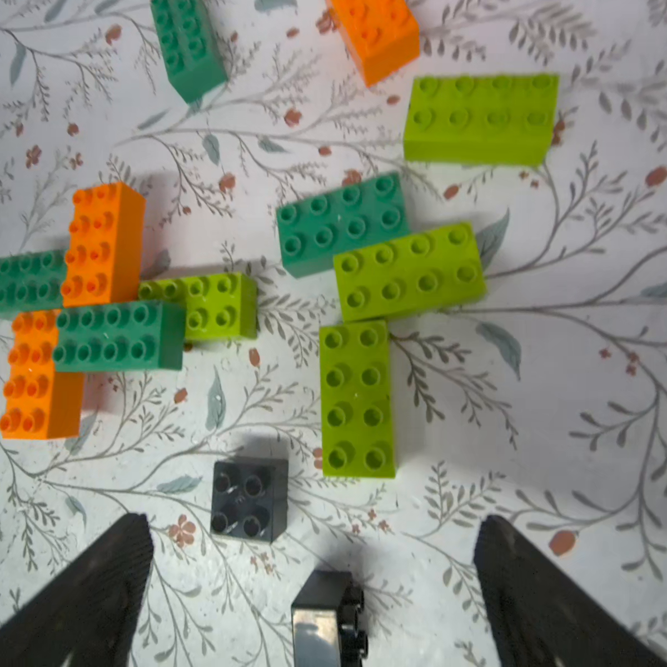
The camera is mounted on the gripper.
Seen from the camera, is the motion left or right when the hand shifts sideways from where the orange brick at (108, 207) is to where the lime brick at (475, 119) is? right
If things can only be pushed rightward in the camera's view, which of the orange brick at (108, 207) or the small black square brick at (249, 496) should be pushed to widen the gap between them? the small black square brick
If I put my fingers on the left side of the lime brick at (475, 119), from the camera's view, are they between the lime brick at (475, 119) and the small black square brick at (249, 496)? yes
